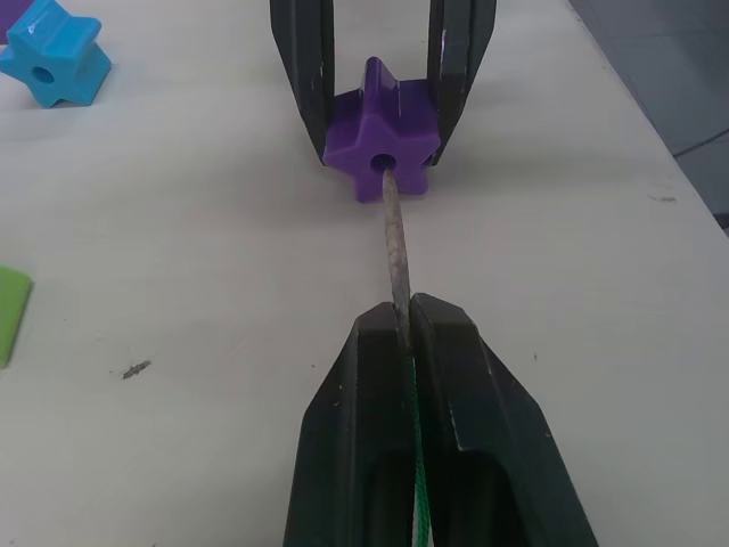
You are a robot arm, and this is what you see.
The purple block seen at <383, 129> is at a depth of 12.1cm.
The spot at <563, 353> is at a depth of 11.0cm.
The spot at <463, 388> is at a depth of 6.6cm.
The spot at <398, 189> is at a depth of 13.9cm.
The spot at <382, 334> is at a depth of 7.7cm.
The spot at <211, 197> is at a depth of 14.9cm.
